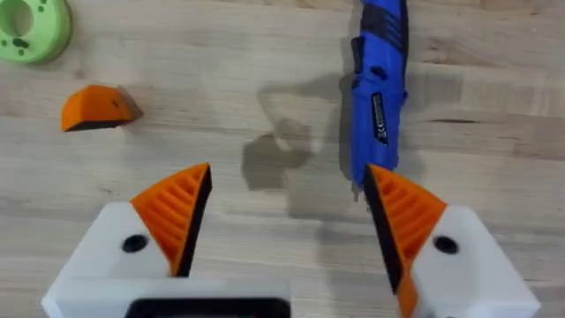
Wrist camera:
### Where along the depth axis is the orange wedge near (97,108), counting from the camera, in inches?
That's 11.8 in.

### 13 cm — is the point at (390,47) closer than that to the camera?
no

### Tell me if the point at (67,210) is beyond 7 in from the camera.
yes

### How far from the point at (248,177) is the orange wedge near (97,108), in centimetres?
Somewhere around 16.2 cm.

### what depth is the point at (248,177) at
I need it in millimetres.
About 363 mm.

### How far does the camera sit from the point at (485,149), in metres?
Roughly 0.354 m.

